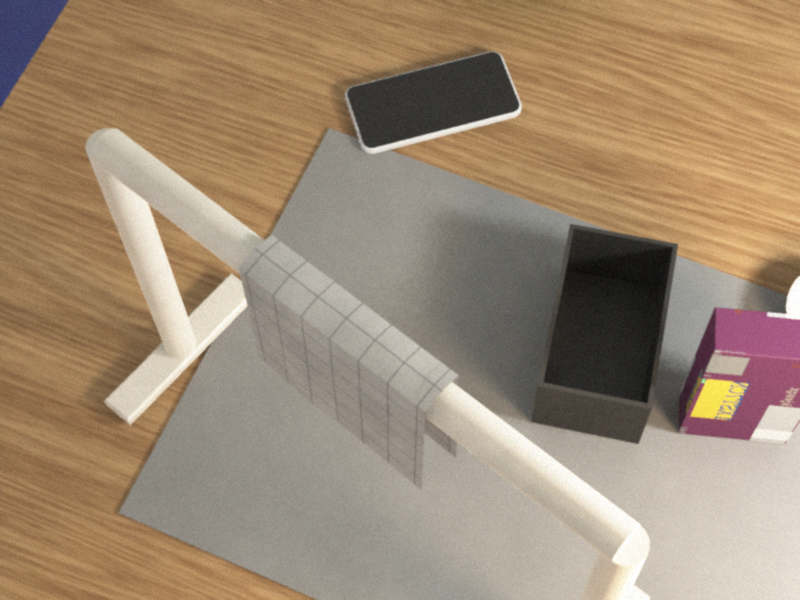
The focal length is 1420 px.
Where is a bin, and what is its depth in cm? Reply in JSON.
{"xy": [605, 334], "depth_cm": 124.4}
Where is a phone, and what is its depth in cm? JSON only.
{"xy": [432, 102], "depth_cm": 134.9}
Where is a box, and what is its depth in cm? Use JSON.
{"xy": [744, 378], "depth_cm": 109.0}
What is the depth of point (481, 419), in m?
0.84
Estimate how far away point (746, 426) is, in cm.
117.4
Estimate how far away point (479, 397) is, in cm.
122.3
